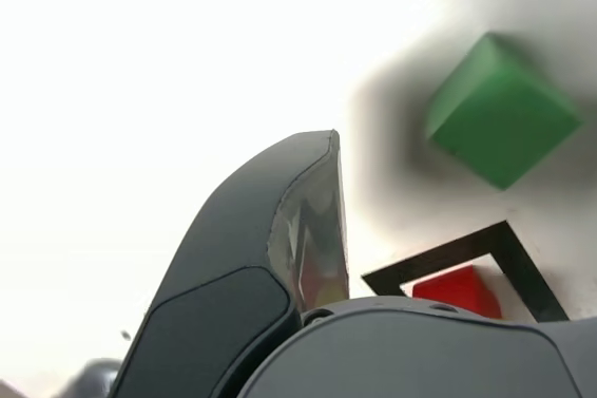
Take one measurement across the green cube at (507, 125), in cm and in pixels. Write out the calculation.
True span: about 5.1 cm
Edges: (449, 77), (543, 155)
Apparent span = sqrt((543 - 449)^2 + (155 - 77)^2) = 122 px
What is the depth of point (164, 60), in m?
0.211
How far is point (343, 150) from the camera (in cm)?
22.0
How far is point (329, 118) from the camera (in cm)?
21.1
